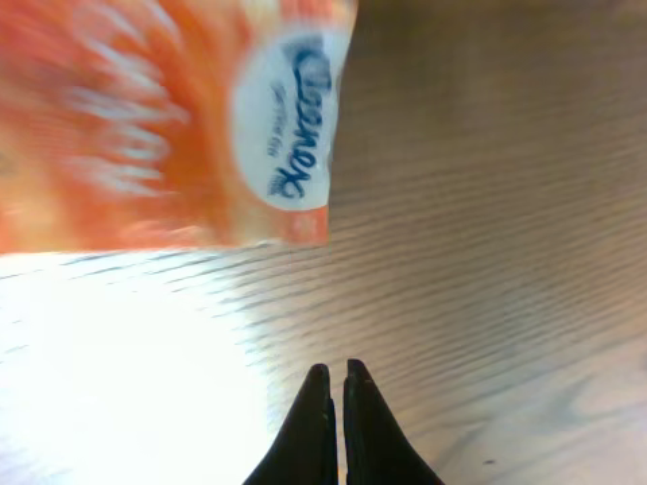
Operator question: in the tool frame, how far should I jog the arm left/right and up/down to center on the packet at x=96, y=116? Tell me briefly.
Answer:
The gripper should go 5.2cm left and 5.6cm up.
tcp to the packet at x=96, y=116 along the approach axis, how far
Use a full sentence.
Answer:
To be level with the packet at x=96, y=116, the gripper must still advance 2.7cm.
